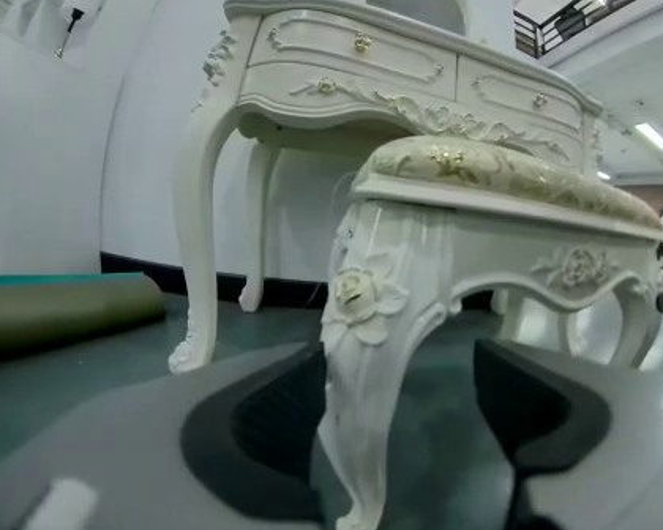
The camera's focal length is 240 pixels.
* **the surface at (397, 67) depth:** 329 millimetres
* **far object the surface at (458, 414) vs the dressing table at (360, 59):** the surface at (458, 414)
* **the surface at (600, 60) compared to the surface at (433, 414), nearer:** the surface at (433, 414)
